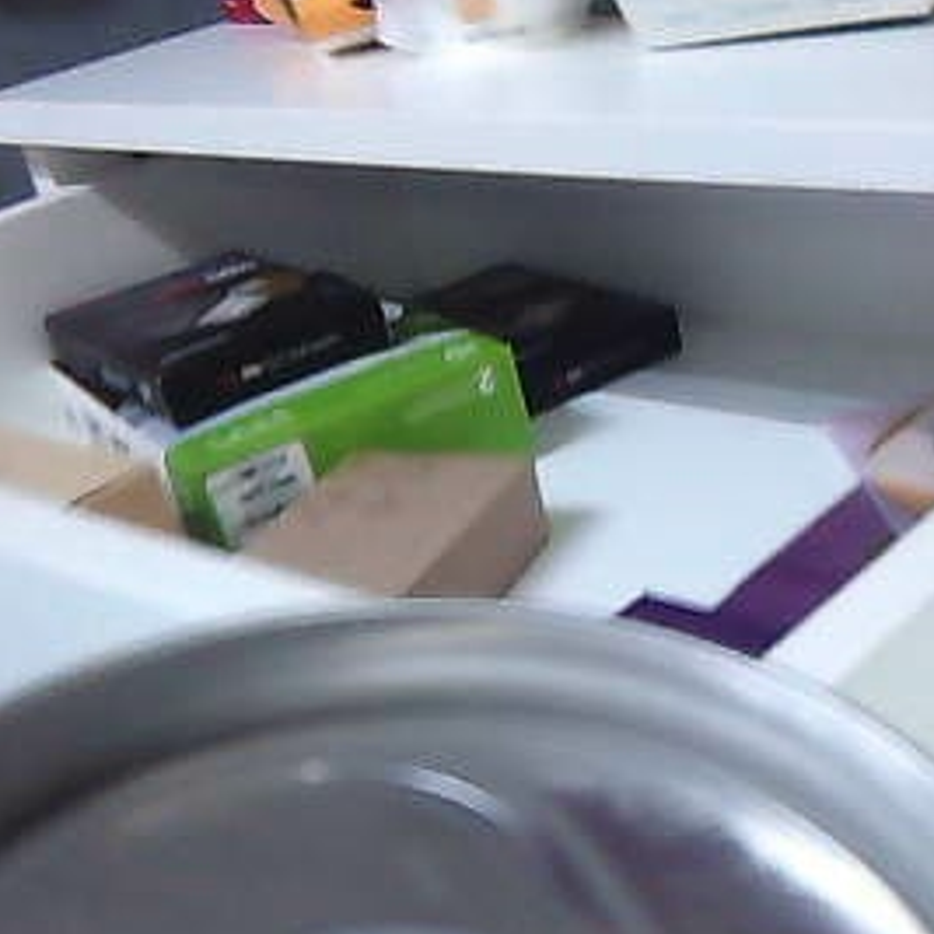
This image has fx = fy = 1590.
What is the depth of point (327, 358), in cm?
65.0
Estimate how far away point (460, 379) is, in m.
0.60
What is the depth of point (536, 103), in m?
0.52
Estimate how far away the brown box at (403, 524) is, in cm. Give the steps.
Physical size ≈ 9.7 cm
Edges: (271, 524), (543, 524)
Size in pixels = 543 − 271 = 272 px
Distance = focal length × physical size ÷ size in pixels = 1590 × 9.7 ÷ 272 = 56.7 cm
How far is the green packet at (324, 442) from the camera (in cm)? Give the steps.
Physical size ≈ 13.6 cm
Edges: (172, 493), (514, 380)
Size in pixels = √((514 − 172)² + (493 − 380)²) = 360 px
Distance = focal length × physical size ÷ size in pixels = 1590 × 13.6 ÷ 360 = 60.1 cm
